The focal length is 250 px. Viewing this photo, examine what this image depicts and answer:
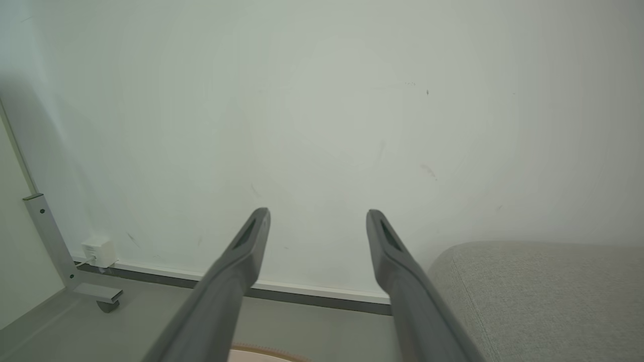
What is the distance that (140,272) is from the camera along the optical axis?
860mm

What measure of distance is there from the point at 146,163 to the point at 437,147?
773 millimetres

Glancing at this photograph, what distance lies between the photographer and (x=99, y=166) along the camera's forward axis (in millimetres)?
734

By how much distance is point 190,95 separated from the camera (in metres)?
0.59

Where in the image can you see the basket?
(259,356)

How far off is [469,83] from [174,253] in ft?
3.08

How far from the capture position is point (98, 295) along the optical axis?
71.6 centimetres

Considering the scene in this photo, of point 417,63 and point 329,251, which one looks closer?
point 417,63

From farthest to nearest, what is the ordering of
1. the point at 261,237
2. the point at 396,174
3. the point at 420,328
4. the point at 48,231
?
the point at 48,231 → the point at 396,174 → the point at 261,237 → the point at 420,328

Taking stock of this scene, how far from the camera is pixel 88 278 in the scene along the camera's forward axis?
871 mm

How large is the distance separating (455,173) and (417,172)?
8.1 cm

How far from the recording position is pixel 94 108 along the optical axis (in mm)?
663

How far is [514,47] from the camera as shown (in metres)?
0.43

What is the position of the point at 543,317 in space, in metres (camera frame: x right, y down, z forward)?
(0.269, 0.140, 0.281)

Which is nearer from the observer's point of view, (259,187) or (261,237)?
(261,237)

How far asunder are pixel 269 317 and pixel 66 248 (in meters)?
0.65

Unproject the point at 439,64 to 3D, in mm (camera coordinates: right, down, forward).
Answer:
(233, -268, 469)

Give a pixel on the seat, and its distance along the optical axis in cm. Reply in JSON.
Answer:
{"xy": [543, 291], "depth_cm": 31.2}

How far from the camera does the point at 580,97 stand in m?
0.44
